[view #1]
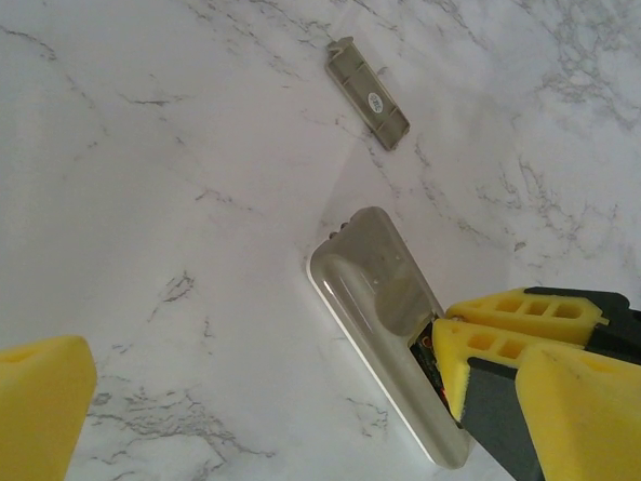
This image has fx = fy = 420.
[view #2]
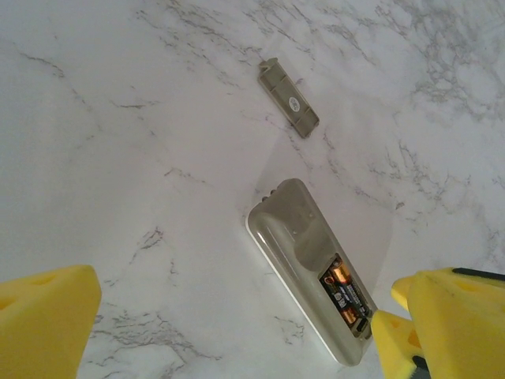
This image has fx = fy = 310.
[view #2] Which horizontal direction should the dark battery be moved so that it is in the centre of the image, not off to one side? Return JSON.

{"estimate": "left"}

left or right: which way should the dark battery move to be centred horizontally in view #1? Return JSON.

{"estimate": "left"}

